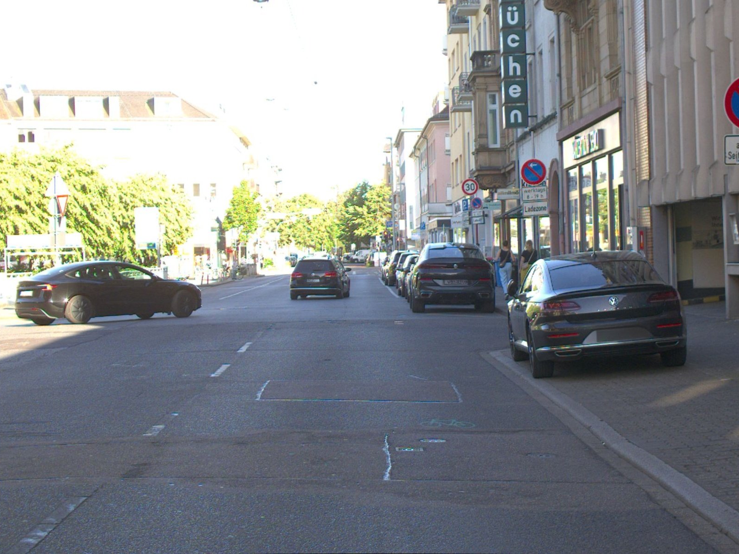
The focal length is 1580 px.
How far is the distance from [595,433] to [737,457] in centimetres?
227

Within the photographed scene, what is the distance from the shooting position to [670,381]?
17477mm

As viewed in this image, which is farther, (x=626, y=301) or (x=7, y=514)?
(x=626, y=301)

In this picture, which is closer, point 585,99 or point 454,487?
point 454,487

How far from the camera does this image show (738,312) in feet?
95.6

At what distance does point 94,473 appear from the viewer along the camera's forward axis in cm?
1097

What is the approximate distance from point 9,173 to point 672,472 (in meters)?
69.9

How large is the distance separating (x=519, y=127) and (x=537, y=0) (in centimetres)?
983

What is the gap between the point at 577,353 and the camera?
17904 millimetres

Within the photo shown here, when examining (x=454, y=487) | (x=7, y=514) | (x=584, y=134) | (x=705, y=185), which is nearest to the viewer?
(x=7, y=514)

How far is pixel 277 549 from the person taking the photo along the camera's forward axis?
8321 millimetres

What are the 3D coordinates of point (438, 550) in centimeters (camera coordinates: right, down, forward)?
(36, 143, 831)

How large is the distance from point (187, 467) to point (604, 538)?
361cm

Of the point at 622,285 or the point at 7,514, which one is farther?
the point at 622,285

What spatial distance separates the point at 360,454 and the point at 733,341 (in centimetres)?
1102

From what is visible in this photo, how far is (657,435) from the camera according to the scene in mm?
13188

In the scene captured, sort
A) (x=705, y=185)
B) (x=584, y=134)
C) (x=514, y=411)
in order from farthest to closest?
(x=584, y=134) > (x=705, y=185) > (x=514, y=411)

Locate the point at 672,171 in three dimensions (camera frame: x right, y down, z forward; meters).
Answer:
(5.98, -2.06, 31.28)

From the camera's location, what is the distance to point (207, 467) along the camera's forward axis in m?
11.3

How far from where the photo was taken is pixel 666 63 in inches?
1231

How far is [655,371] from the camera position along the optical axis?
18850 millimetres

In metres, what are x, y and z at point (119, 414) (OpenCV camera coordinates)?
(-2.41, 1.31, 15.25)

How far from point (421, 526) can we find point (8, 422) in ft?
22.9
